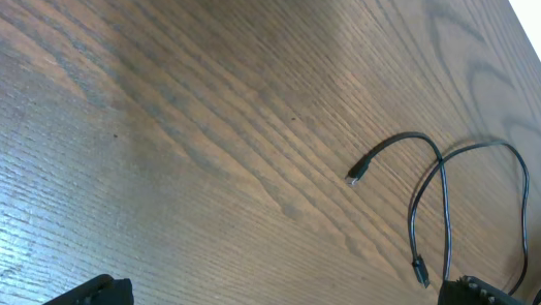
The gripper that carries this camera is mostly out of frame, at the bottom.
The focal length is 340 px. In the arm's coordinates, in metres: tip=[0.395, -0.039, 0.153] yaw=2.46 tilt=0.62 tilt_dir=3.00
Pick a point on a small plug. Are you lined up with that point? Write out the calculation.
Small plug: at (419, 264)
Spot straight below the gripper: (162, 194)
Gap right in the image ~ 0.277 m
Gap up in the image ~ -0.107 m
Image right, in the arm's axes = (cos(yaw), sin(yaw)) = (cos(2.46), sin(2.46)) = (-0.777, 0.630)
Image up, in the arm's axes = (-sin(yaw), cos(yaw)) = (-0.630, -0.777)
Move = gap right * image right + gap up * image up = 0.277 * (-0.777, 0.630) + (-0.107) * (-0.630, -0.777) = (-0.148, 0.258) m
New position = tip + move = (0.395, -0.039) + (-0.148, 0.258) = (0.247, 0.219) m
Length of the move = sqrt((-0.148)**2 + 0.258**2) = 0.297 m
Lined up (within 0.02 m)? 0.297 >= 0.02, so no
